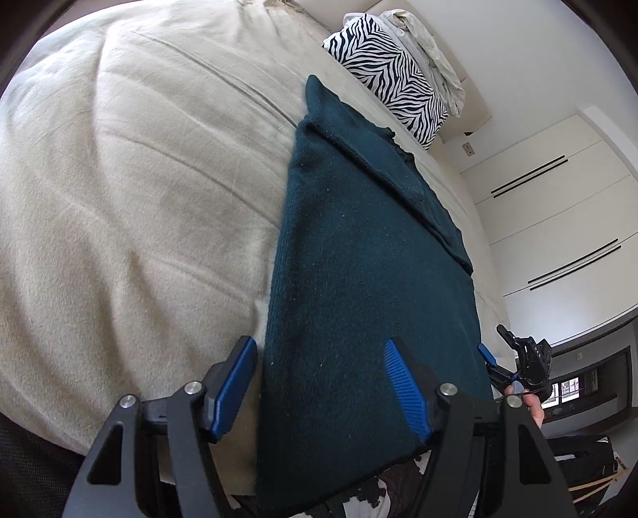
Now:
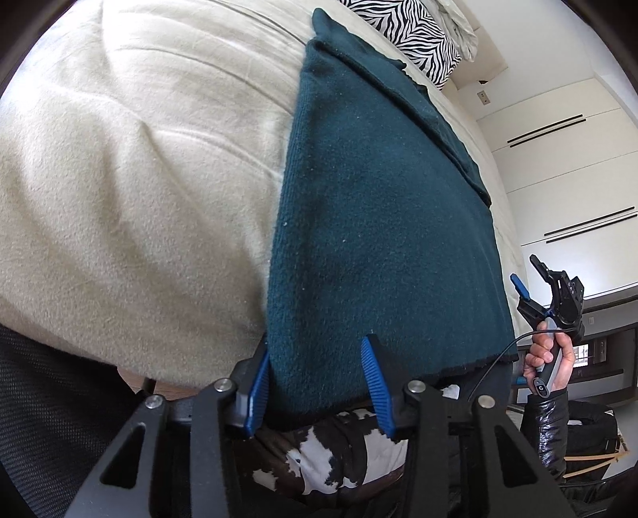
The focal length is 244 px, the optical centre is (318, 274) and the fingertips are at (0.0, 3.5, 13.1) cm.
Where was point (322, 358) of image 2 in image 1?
[307, 465]
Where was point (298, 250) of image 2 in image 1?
[283, 384]
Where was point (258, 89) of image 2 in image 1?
[245, 200]
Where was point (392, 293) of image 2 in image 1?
[367, 400]
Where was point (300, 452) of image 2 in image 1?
out of view
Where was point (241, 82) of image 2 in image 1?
[228, 193]
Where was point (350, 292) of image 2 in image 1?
[329, 407]
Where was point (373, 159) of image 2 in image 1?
[355, 268]
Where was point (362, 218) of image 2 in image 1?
[340, 338]
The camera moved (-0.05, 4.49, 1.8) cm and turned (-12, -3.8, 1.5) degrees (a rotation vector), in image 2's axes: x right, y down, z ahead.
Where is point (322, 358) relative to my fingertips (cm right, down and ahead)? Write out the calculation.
In image 1: (307, 465)
Lens distortion: too large to triangulate
Estimated depth ≈ 11.3 cm
Right of the camera = (x - centre x) × depth / focal length = (322 - 318) × 11.3 / 244 = 0.2 cm
Down from the camera = (y - centre y) × depth / focal length = (358 - 274) × 11.3 / 244 = 3.9 cm
From the fingertips = (right, down, depth) - fingertips = (0.2, 3.9, 11.3) - (0.0, 3.5, 13.1) = (0.2, 0.4, -1.8) cm
Between the fingers? yes
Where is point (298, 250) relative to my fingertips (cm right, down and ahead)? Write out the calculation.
In image 1: (283, 384)
Lens distortion: too large to triangulate
Estimated depth ≈ 11.8 cm
Right of the camera = (x - centre x) × depth / focal length = (298 - 318) × 11.8 / 244 = -1.0 cm
Down from the camera = (y - centre y) × depth / focal length = (250 - 274) × 11.8 / 244 = -1.2 cm
From the fingertips = (right, down, depth) - fingertips = (-1.0, -1.2, 11.8) - (0.0, 3.5, 13.1) = (-1.0, -4.7, -1.3) cm
Between the fingers? no
